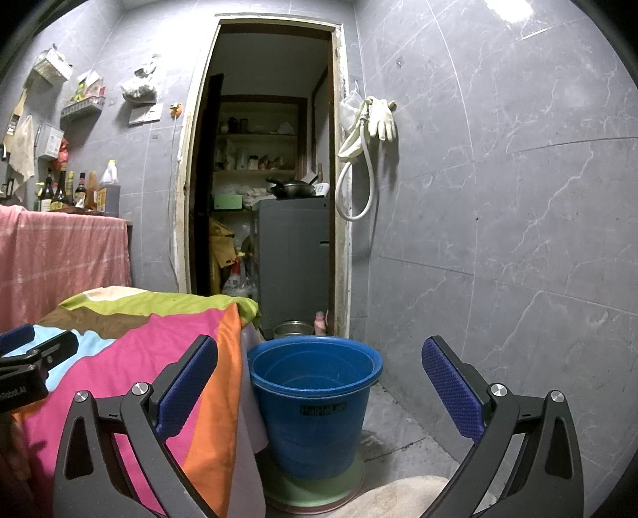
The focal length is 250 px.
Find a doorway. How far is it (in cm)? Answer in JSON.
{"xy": [282, 137], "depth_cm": 212.5}
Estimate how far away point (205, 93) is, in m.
0.919
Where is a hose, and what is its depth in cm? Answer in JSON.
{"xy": [362, 137], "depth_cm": 87.9}
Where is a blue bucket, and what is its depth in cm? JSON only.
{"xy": [313, 383], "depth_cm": 56.5}
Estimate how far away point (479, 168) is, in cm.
47.5
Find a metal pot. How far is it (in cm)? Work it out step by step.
Position in the image: (291, 187)
Edge pixels: (270, 188), (314, 188)
Size in the image = 314 − 270 = 44 px
Real size ≈ 29.3 cm
Depth = focal length × real size ÷ size in the image = 250 × 29.3 ÷ 44 = 166.5 cm
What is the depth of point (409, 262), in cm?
80.7
